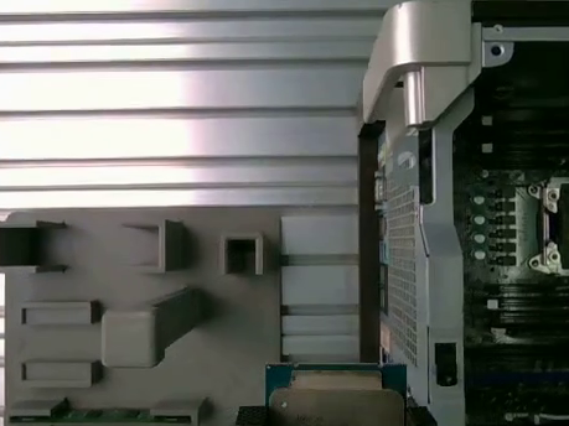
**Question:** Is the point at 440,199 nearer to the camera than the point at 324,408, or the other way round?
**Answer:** point at 324,408

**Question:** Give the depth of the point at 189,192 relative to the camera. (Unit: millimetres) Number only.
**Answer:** 401

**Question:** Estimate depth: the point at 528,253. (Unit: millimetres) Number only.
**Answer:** 363

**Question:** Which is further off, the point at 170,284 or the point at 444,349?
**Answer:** point at 170,284

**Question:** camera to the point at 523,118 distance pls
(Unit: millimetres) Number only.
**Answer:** 368

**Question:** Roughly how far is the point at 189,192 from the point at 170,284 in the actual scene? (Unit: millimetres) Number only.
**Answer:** 74

